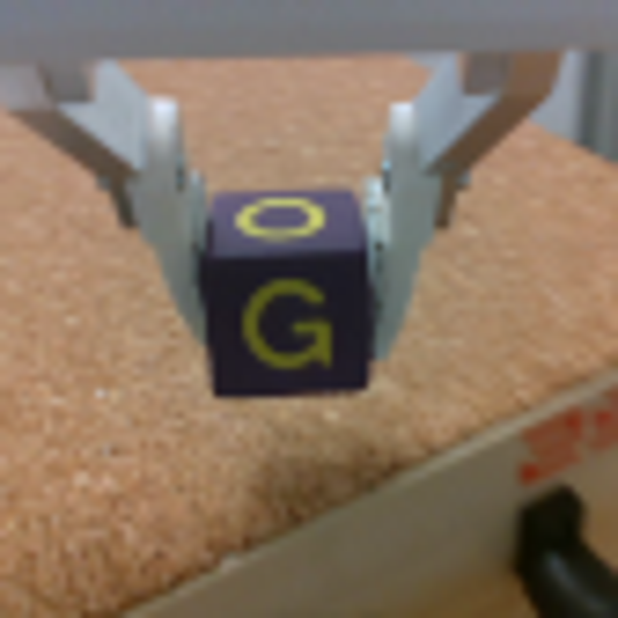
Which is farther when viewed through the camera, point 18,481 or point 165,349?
point 165,349

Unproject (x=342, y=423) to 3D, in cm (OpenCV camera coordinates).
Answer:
(0.8, 3.6, 24.7)

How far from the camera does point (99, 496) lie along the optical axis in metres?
0.230

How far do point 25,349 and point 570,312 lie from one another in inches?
7.91

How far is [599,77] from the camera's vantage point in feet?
2.618

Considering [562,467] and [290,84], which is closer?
[562,467]

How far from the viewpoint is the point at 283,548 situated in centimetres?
22.2

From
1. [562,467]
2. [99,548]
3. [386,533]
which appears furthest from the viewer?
[562,467]

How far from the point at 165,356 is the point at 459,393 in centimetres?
10.4

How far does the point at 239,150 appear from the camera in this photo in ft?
1.333

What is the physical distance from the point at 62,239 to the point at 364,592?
19.8cm

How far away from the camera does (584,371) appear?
264 mm

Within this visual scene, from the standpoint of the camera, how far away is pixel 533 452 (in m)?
0.264

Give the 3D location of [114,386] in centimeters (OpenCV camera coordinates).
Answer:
(-6.9, 2.6, 26.6)

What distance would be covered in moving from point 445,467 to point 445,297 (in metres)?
0.078

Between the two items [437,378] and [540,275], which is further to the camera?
[540,275]

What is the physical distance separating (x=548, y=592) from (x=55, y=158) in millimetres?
309

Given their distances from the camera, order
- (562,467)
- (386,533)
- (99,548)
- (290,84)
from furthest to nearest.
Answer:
(290,84) → (562,467) → (386,533) → (99,548)

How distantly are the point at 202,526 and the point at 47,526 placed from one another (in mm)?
45

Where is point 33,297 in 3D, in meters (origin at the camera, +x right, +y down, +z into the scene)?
(-0.113, -0.005, 0.310)

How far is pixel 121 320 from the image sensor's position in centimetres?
29.5

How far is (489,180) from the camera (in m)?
0.368

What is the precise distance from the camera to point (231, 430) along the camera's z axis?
0.247 m
